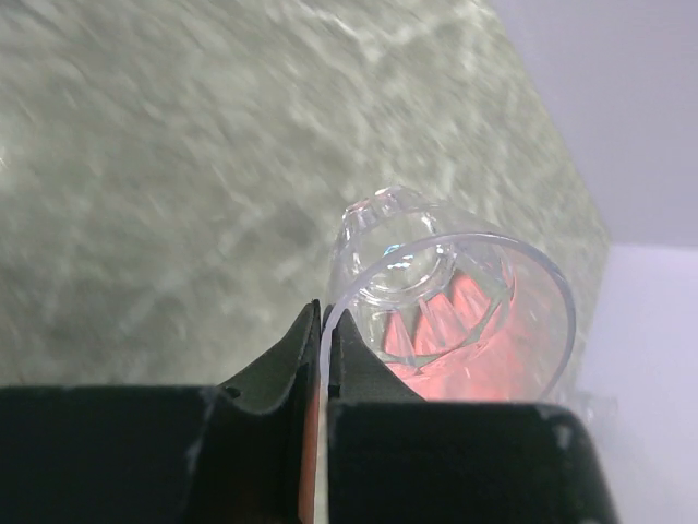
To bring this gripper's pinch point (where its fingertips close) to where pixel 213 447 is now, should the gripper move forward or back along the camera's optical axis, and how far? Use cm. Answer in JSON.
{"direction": "back", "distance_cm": 11.1}

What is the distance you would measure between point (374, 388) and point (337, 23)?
0.942ft

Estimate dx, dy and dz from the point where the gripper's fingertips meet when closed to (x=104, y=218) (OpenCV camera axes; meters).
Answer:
(-0.114, -0.040, 0.059)

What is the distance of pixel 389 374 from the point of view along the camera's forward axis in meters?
0.087

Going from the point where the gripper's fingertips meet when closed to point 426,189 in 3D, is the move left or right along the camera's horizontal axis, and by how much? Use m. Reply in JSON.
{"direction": "right", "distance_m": 0.079}

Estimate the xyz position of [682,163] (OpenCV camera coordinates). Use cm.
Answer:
(46.1, -14.0, 58.1)

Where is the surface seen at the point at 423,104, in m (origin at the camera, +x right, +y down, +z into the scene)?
(0.067, -0.141, 0.374)

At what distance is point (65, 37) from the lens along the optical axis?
18.7 cm

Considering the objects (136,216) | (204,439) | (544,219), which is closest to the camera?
(204,439)

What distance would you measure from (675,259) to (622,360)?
0.742 feet

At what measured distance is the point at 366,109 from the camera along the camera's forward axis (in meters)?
0.326

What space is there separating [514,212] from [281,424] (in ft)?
1.752

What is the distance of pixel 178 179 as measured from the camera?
0.759 ft

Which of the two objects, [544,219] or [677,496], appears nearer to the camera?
[544,219]

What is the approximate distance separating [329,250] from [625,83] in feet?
1.357

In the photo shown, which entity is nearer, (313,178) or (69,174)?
(69,174)

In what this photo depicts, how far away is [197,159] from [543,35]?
405 millimetres

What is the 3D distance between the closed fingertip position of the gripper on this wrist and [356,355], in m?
0.052

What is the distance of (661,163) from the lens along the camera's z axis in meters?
0.595

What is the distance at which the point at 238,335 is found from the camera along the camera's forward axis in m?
0.273

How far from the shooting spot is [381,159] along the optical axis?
1.133ft

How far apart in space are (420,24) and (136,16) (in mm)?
237

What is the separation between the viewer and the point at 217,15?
23.4 cm

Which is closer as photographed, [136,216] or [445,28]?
[136,216]

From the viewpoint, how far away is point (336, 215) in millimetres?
319

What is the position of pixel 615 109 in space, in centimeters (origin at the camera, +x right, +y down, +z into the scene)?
(33.3, -19.2, 52.4)

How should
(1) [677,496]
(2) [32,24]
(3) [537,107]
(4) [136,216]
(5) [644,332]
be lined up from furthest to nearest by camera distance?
(5) [644,332]
(1) [677,496]
(3) [537,107]
(4) [136,216]
(2) [32,24]
